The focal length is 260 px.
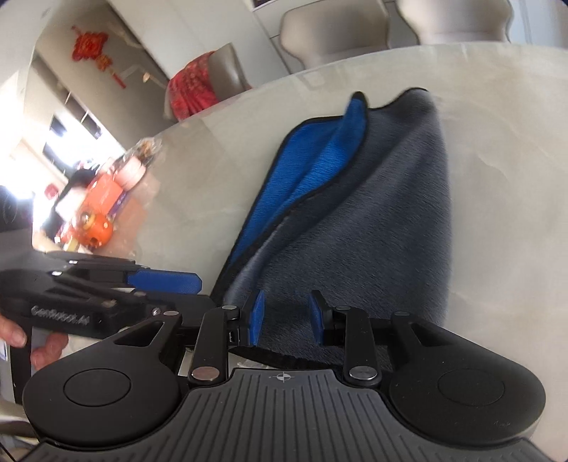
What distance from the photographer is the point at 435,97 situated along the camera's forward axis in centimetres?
24.7

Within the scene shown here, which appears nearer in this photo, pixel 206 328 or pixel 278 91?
pixel 206 328

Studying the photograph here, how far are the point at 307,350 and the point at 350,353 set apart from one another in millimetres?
78

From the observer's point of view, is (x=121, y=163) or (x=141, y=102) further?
(x=141, y=102)

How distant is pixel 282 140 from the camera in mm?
338

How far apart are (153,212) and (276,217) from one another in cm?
29.5

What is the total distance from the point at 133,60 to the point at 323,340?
3.325m

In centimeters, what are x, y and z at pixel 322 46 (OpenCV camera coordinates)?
(14.4, -75.5, 85.2)

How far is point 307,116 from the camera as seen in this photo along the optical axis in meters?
0.351

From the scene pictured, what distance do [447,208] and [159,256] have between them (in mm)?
322

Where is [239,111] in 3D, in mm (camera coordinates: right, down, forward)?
(-98, -266, 512)

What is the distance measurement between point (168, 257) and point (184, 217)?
6.5 centimetres

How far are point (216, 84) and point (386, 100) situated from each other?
891 millimetres

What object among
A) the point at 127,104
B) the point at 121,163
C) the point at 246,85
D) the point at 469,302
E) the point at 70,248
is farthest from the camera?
the point at 127,104

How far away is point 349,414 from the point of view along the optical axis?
4.5 cm

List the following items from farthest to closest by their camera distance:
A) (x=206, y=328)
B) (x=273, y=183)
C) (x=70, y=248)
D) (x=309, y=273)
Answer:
1. (x=70, y=248)
2. (x=273, y=183)
3. (x=309, y=273)
4. (x=206, y=328)

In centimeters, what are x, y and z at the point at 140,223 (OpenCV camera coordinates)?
(-25.6, -2.4, 41.8)

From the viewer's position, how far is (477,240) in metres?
0.142

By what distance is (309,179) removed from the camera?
0.773 feet

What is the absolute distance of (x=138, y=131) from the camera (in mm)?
2482

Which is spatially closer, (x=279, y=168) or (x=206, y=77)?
(x=279, y=168)

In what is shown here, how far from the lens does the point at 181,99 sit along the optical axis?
3.236ft

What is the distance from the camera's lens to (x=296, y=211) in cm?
21.0
